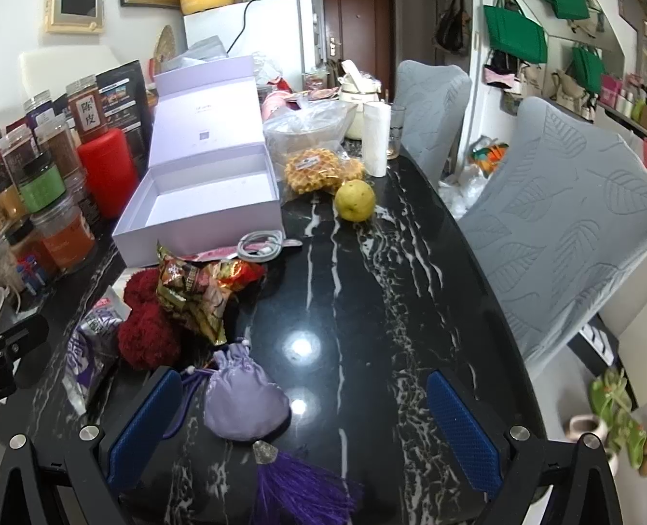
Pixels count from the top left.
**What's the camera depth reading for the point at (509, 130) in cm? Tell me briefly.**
Depth: 166.7 centimetres.

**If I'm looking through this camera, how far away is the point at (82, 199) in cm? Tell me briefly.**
That's 36.2 centimetres.

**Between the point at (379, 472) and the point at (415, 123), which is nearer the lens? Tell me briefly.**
Going with the point at (379, 472).

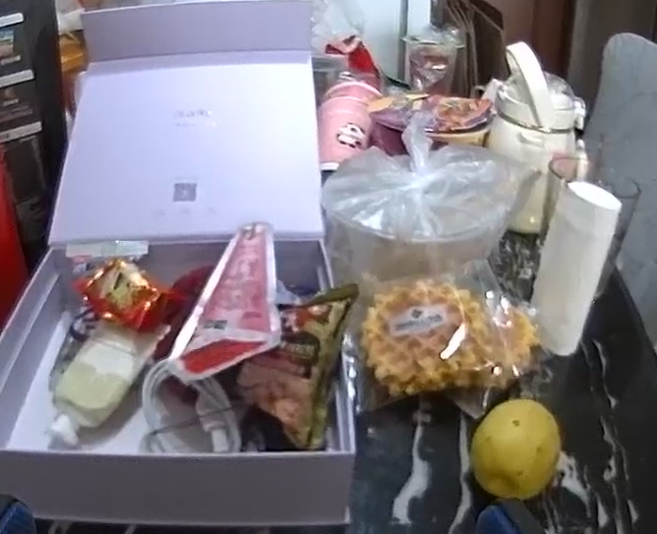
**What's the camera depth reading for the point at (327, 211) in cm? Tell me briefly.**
Depth: 46.4 centimetres.

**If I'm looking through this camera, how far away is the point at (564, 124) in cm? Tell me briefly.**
That's 56.0 centimetres.

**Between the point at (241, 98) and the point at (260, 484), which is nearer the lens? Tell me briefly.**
Going with the point at (260, 484).

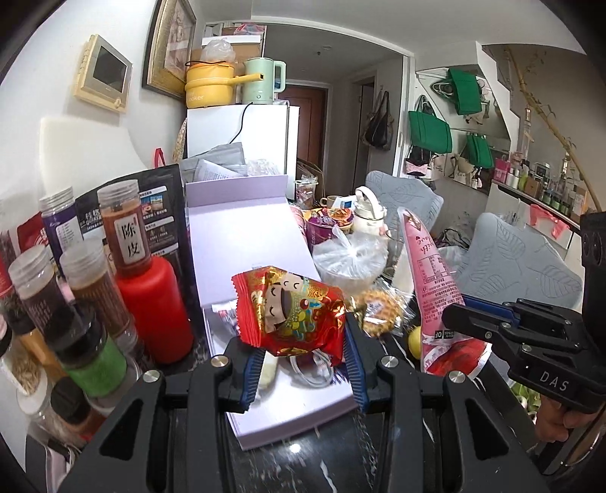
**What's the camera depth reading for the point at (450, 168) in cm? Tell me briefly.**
Depth: 192.7 centimetres.

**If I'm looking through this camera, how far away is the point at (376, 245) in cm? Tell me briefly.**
That's 45.3 centimetres.

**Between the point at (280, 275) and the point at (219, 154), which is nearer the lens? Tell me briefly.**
Going with the point at (280, 275).

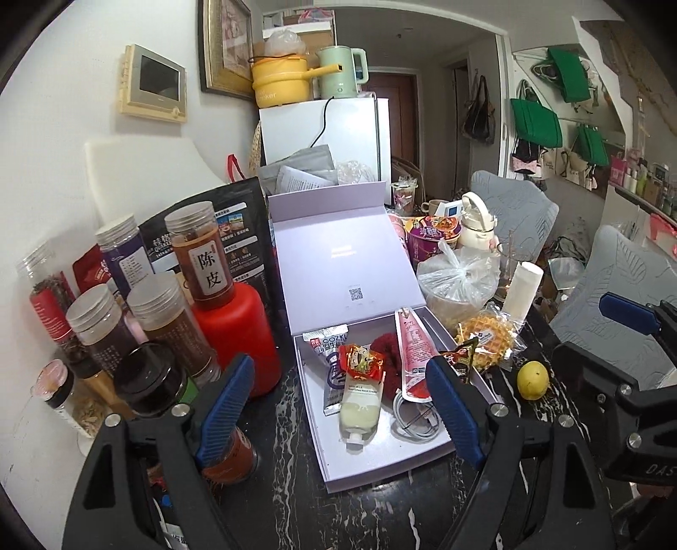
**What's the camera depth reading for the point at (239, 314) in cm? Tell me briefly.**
Depth: 28.8 centimetres.

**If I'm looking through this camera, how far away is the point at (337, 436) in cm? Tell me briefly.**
That's 29.5 centimetres.

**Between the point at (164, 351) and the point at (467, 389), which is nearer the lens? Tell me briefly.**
Going with the point at (467, 389).

